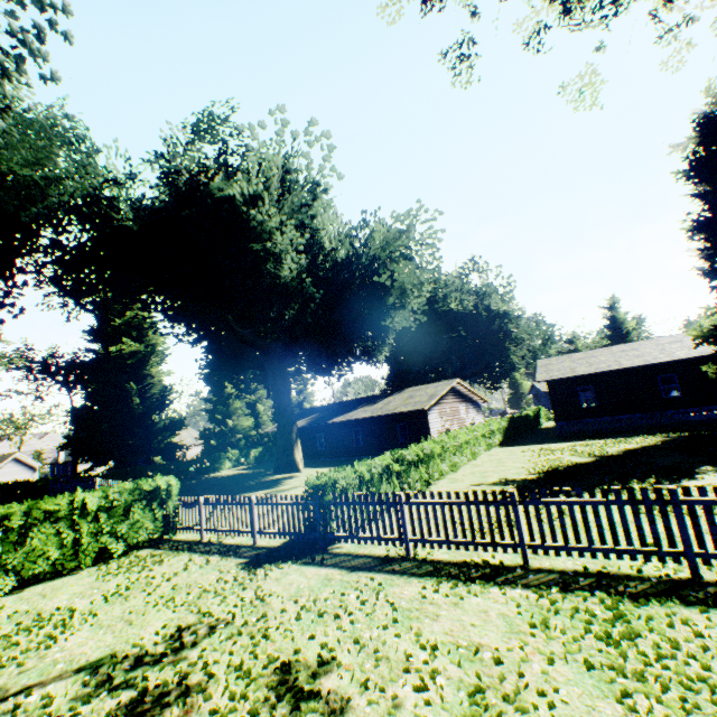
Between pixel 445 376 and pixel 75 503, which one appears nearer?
pixel 75 503

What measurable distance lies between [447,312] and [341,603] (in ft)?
136

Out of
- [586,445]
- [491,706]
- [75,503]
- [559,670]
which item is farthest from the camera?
[586,445]

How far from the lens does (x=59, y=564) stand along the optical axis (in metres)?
10.7

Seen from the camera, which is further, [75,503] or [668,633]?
[75,503]

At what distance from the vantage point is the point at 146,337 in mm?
43188

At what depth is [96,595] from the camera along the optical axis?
8.36 meters

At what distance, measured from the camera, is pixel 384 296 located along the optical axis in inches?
977

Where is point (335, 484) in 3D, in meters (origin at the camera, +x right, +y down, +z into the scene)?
(-0.65, 3.55, 10.10)

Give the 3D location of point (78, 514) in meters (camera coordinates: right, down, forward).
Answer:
(-8.14, 4.55, 10.44)

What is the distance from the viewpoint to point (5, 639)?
6.73m

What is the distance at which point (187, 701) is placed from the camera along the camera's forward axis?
4426mm

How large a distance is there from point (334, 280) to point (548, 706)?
24.4m

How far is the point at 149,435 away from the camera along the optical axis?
41.8m

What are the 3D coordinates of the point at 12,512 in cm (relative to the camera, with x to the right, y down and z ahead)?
(-908, 405, 942)

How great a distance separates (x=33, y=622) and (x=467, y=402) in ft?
102

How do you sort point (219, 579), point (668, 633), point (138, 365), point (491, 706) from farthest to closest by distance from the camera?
1. point (138, 365)
2. point (219, 579)
3. point (668, 633)
4. point (491, 706)

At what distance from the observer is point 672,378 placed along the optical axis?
32.9m

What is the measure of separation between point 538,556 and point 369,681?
4.53 metres

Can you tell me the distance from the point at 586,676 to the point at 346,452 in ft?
98.4

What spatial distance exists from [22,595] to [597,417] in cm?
3244

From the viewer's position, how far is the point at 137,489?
11.9 m

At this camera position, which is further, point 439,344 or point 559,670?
point 439,344
